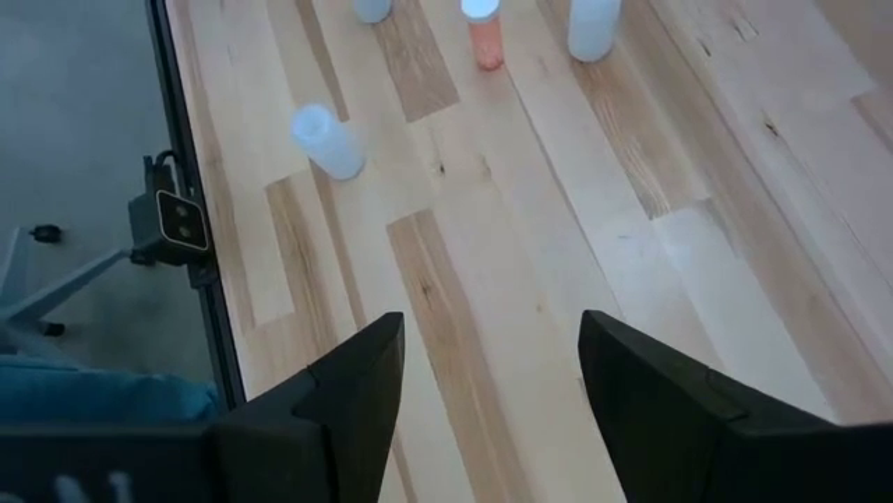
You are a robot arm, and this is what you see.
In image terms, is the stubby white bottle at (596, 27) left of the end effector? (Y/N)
N

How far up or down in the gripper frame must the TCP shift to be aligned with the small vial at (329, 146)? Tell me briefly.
I'd say 0.6 inches up.

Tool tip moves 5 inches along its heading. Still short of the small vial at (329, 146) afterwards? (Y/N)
Y

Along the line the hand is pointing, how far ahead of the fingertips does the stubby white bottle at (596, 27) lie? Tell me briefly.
Estimated 10.0 inches.

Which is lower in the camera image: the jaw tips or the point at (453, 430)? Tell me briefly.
The point at (453, 430) is lower in the camera image.

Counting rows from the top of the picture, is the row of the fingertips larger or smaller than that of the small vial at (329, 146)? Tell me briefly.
The row number is larger for the fingertips.

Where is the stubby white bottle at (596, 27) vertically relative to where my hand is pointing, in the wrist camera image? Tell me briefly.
I'd say 3.7 inches up.

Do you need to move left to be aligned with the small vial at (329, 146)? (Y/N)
Y

